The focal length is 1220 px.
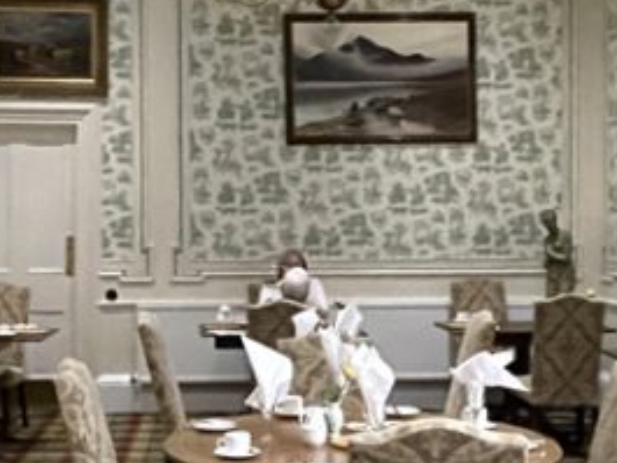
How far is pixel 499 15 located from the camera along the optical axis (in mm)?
9173

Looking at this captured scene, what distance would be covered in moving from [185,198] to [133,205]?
38 cm

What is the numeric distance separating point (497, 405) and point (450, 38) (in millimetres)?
2701

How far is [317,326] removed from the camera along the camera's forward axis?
592 cm

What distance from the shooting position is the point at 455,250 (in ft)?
30.3

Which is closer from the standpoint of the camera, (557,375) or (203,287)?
(557,375)

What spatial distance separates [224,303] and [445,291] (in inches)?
65.7

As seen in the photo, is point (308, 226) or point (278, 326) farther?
point (308, 226)

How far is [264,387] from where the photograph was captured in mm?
4642

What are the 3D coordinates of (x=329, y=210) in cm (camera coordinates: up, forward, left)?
(16, 911, -14)

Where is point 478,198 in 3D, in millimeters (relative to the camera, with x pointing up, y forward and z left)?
(249, 9230, -1250)

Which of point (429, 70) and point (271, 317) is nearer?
point (271, 317)

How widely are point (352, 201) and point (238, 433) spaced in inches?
198

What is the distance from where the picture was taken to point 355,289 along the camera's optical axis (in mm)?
9155

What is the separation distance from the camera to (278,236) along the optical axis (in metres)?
9.08

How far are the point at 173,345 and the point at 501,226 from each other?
2.60 metres

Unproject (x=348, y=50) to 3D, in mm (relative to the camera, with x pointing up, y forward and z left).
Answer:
(1348, 9032, -280)

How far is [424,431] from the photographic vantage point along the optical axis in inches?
118

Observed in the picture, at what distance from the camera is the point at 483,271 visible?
30.3ft

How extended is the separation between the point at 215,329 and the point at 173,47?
2350 millimetres

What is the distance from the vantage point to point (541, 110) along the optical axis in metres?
9.27
